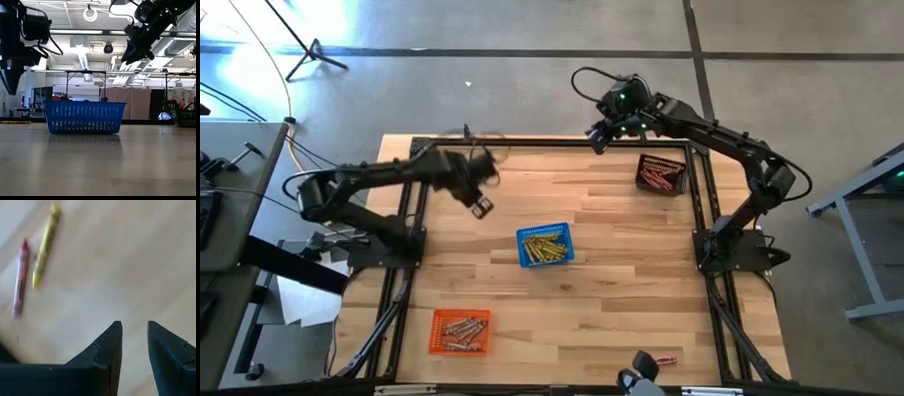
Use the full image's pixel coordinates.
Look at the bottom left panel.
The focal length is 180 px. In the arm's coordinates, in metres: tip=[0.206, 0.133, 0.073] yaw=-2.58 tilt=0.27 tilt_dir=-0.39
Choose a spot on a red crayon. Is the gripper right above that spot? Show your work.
Red crayon: at (20, 277)
Where the gripper would land: (142, 307)
Offset right in the picture ≈ -0.143 m
Offset up in the picture ≈ 0.032 m
Picture right, in the arm's axes = (cos(yaw), sin(yaw)) = (cos(-2.58), sin(-2.58)) = (-0.846, -0.533)
Picture up, in the arm's axes = (-sin(yaw), cos(yaw)) = (0.533, -0.846)
Move = offset right × picture right + offset up × picture up = -0.143 × (-0.846, -0.533) + 0.032 × (0.533, -0.846) = (0.138, 0.049) m
New position = tip + move = (0.206, 0.133) + (0.138, 0.049) = (0.344, 0.182) m
Length of the move = √(0.138² + 0.049²) = 0.146 m
Lined up (within 0.02 m)? 0.146 ≥ 0.02, so no
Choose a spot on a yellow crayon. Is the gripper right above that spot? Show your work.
Yellow crayon: at (46, 246)
Where the gripper would land: (142, 307)
Offset right in the picture ≈ -0.107 m
Offset up in the picture ≈ 0.066 m
Picture right, in the arm's axes = (cos(yaw), sin(yaw)) = (cos(-2.58), sin(-2.58)) = (-0.846, -0.533)
Picture up, in the arm's axes = (-sin(yaw), cos(yaw)) = (0.533, -0.846)
Move = offset right × picture right + offset up × picture up = -0.107 × (-0.846, -0.533) + 0.066 × (0.533, -0.846) = (0.126, 0.001) m
New position = tip + move = (0.206, 0.133) + (0.126, 0.001) = (0.332, 0.134) m
Length of the move = √(0.126² + 0.001²) = 0.126 m
Lined up (within 0.02 m)? 0.126 ≥ 0.02, so no
